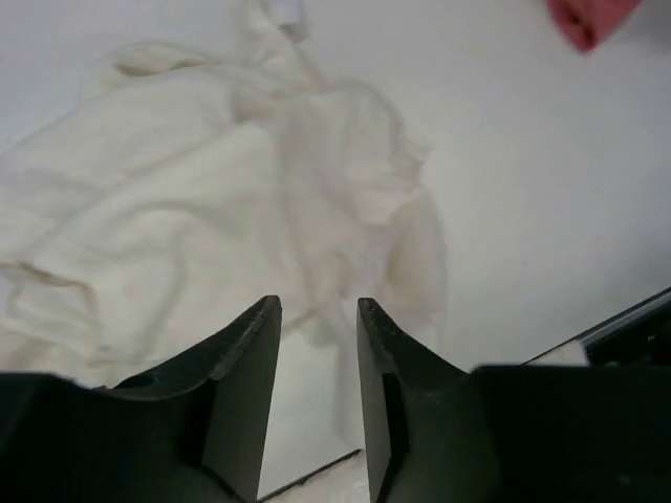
[request] If I'm looking through this camera, how far away is pixel (625, 20)?
[reply] The camera is 43.2 centimeters from pixel (625, 20).
[request] What's the camera depth reading for pixel (252, 85)?
[reply] Estimated at 34.1 centimeters.
[request] What's the depth of pixel (349, 315) in this frame?
[reply] It's about 36.1 centimeters away.
